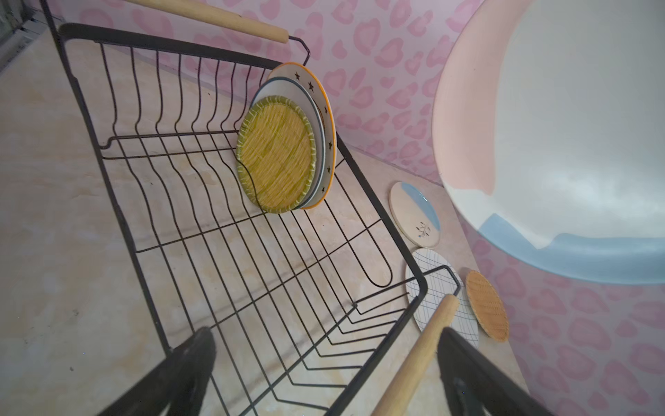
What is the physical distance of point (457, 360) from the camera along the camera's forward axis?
0.263 feet

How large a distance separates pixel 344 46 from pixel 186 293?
0.529 m

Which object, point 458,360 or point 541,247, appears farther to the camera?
point 541,247

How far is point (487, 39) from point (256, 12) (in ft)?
1.385

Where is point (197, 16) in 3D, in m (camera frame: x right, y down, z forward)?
(-0.155, -0.222, 0.287)

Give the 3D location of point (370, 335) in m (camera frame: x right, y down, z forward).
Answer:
(0.087, 0.220, 0.431)

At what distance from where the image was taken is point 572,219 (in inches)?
7.63

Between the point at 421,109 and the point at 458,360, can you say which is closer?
the point at 458,360

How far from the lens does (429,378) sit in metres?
0.458

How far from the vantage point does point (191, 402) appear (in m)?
0.081

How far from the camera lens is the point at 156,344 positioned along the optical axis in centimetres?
27.5

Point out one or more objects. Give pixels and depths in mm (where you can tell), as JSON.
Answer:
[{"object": "black wire dish rack", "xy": [201, 233]}, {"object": "colour-blocked plate", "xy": [558, 143], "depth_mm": 193}]

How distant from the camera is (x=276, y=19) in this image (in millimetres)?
454

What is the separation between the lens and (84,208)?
298mm

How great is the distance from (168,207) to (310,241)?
0.243 meters

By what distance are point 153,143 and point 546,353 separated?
1050 mm

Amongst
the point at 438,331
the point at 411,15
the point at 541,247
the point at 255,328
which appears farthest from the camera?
the point at 411,15

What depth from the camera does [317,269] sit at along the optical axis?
0.439 meters
